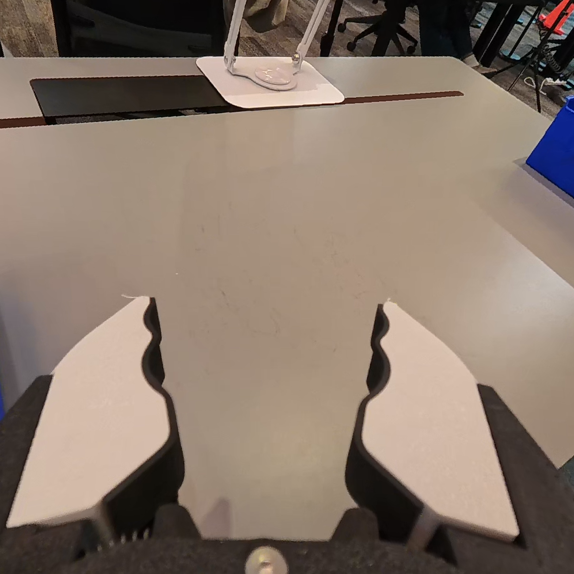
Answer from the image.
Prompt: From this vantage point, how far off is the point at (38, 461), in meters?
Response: Around 0.061 meters.

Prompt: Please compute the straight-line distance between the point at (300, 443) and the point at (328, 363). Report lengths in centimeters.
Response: roughly 7.8 centimeters

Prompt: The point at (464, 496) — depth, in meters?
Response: About 0.061 meters.

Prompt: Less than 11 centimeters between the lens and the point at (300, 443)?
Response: No

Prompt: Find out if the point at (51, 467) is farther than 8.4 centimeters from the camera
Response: No

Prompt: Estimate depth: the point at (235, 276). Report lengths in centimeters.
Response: The camera is 35.5 centimeters from the point at (235, 276).

